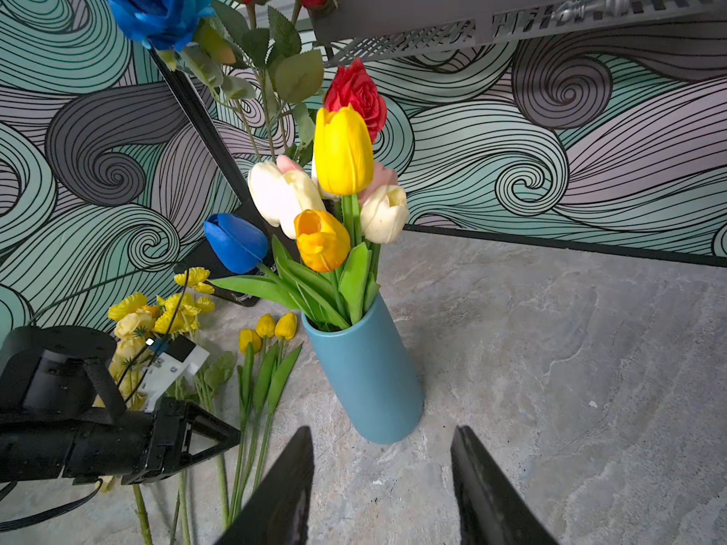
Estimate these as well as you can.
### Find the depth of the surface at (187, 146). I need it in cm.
Approx. 71.8 centimeters.

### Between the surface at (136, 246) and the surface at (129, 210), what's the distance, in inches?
Approx. 2.7 inches.

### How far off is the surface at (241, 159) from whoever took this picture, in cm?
Approx. 79.2 centimeters.

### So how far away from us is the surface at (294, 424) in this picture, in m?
Approx. 0.445 meters.

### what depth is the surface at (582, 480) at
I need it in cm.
Approx. 31.8 centimeters.

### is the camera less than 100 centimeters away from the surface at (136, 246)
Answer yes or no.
Yes.

